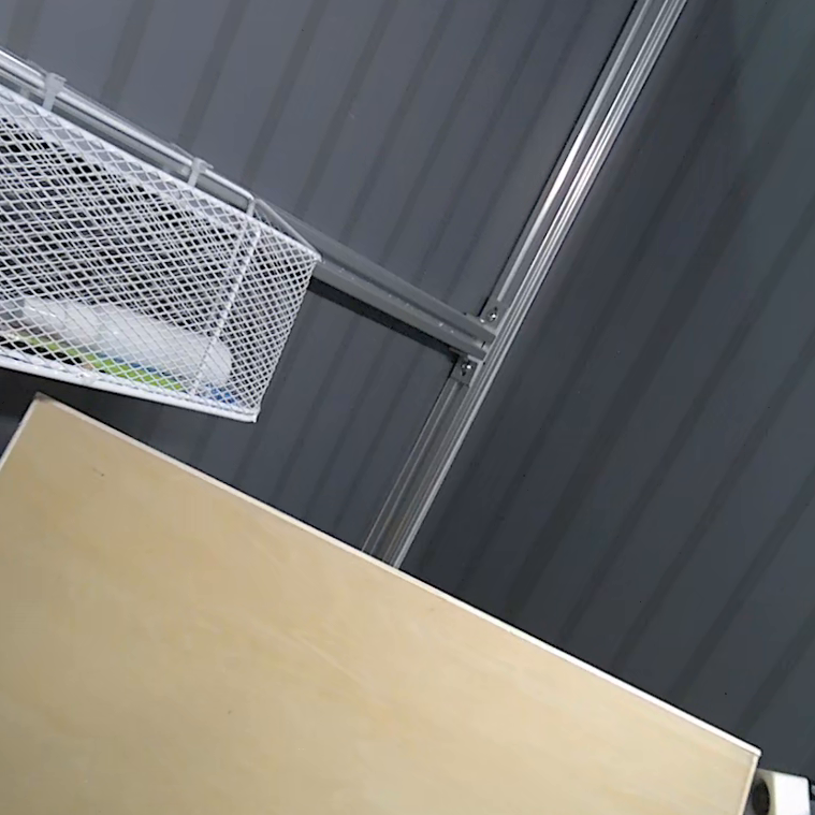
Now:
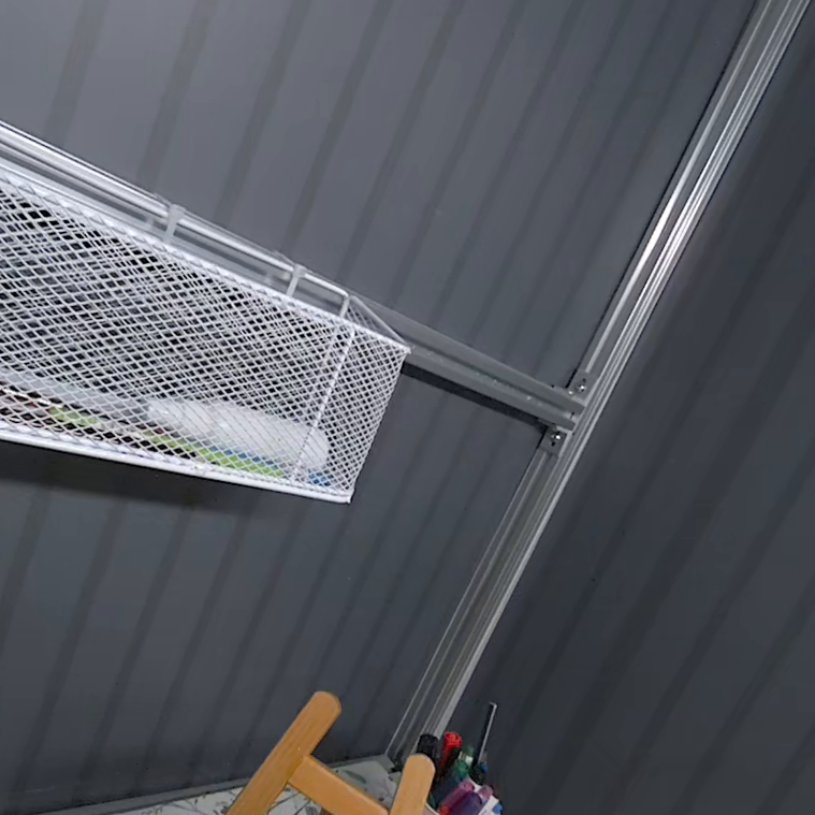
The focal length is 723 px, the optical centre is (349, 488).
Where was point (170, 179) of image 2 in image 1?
[47, 48]
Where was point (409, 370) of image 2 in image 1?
[319, 287]
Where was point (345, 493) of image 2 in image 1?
[250, 412]
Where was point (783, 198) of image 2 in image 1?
[691, 129]
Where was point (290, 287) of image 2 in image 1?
[189, 181]
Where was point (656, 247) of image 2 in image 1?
[570, 170]
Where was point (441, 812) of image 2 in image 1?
hidden
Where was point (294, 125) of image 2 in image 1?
out of view
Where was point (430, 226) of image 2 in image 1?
[341, 131]
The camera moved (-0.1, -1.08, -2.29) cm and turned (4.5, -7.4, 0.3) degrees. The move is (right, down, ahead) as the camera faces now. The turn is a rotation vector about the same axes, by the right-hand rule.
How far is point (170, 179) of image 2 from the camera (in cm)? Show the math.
Same point in image 1: (47, 48)
Lens distortion: small, but non-square pixels can throw off triangulation
Depth ≈ 45.0 cm
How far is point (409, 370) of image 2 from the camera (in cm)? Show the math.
Same point in image 1: (319, 287)
Lens distortion: small, but non-square pixels can throw off triangulation
Depth ≈ 64.8 cm
